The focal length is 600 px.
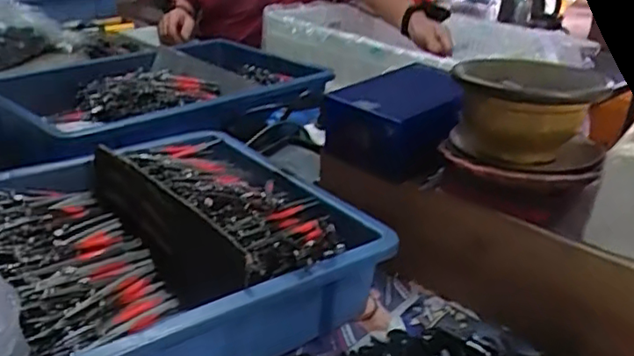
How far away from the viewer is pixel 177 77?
2.858ft

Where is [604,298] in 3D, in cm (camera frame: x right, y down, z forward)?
(21.3, 8.9, 44.2)

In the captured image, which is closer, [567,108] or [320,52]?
[567,108]

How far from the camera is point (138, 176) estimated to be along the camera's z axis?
52.5cm

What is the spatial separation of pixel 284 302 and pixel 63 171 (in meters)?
0.283

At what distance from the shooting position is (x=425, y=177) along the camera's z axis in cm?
50.8

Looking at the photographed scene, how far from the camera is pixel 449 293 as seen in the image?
1.767 ft

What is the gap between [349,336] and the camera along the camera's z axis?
1.591 ft

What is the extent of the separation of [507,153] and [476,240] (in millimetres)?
79

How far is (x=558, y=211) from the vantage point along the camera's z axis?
1.500 feet

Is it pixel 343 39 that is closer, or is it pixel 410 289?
pixel 410 289

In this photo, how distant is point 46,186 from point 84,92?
0.364m

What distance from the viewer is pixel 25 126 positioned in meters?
0.760

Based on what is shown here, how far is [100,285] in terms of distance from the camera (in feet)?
1.415

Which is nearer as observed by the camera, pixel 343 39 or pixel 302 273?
pixel 302 273

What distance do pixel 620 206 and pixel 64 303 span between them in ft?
1.266

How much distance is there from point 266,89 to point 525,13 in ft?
5.347

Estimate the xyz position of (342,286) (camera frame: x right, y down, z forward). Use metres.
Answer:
(0.019, 0.083, 0.456)

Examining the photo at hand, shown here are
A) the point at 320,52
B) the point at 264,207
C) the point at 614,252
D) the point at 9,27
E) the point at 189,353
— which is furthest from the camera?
the point at 9,27

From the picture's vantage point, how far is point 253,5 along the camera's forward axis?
140.1cm

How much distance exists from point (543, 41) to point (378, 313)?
30.88 inches

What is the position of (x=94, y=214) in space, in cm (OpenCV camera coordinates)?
(-19.8, 3.2, 53.3)

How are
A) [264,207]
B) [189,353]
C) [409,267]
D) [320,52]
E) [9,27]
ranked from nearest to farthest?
[189,353] < [264,207] < [409,267] < [320,52] < [9,27]
